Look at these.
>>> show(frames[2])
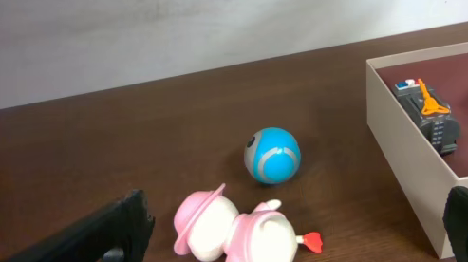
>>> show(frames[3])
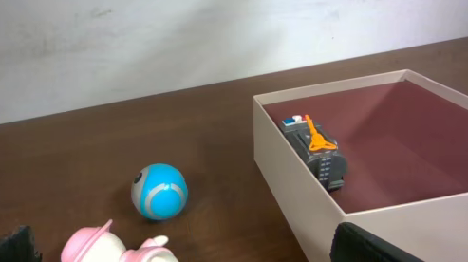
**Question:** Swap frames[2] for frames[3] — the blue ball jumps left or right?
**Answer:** left

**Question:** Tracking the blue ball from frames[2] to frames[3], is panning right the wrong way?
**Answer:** yes

